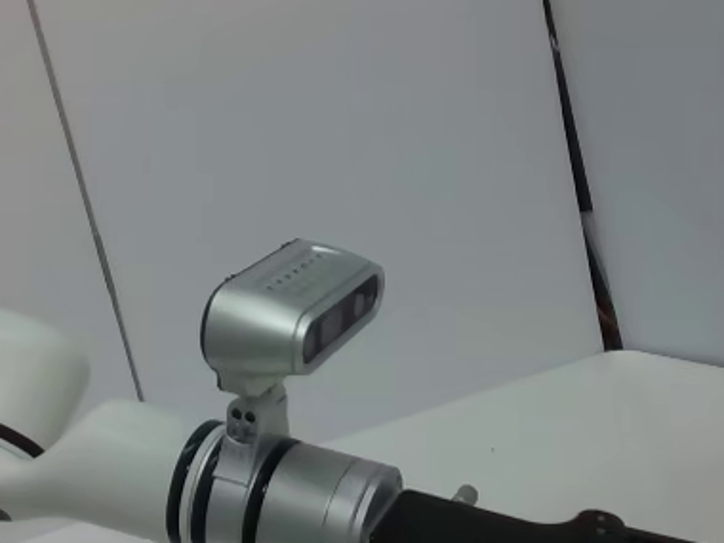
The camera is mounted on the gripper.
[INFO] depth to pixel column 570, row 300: 99.2 cm
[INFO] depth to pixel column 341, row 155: 90.0 cm
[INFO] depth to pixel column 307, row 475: 45.9 cm
